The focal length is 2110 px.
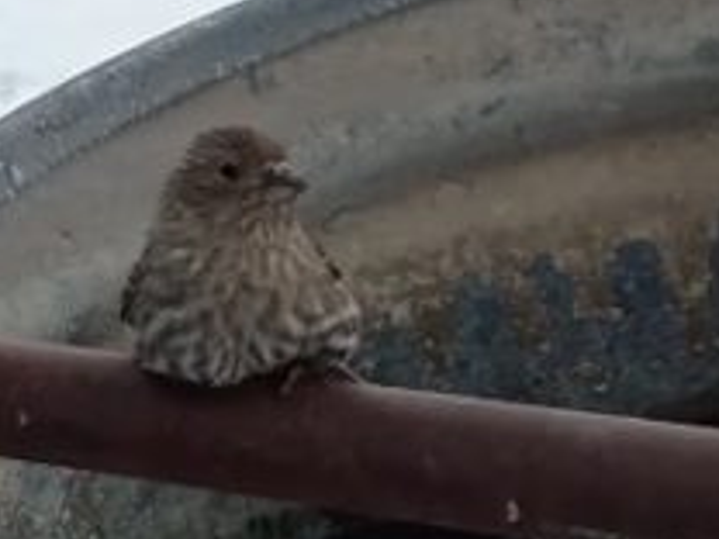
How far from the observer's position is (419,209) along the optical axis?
2.38m

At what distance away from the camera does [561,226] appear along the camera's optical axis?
245 centimetres

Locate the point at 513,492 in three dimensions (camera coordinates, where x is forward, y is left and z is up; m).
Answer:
(1.11, -0.08, -0.12)

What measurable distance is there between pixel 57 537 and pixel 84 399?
0.90m

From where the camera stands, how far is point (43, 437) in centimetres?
120

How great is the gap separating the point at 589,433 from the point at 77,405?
300mm

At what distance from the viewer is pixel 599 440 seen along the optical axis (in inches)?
43.0

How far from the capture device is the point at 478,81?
2347 millimetres

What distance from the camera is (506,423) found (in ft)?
3.69

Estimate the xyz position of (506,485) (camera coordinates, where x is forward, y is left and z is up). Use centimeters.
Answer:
(111, -8, -11)

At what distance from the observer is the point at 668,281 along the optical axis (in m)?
2.52

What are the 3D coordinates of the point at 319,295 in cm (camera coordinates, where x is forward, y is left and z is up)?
(148, 3, -2)

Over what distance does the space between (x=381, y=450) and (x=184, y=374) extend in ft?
0.55

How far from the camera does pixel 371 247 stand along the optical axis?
238cm

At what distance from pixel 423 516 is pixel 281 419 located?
102 millimetres

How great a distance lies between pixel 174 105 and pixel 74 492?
15.7 inches

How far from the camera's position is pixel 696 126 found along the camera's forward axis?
246cm

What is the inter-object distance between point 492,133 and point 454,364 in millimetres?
272
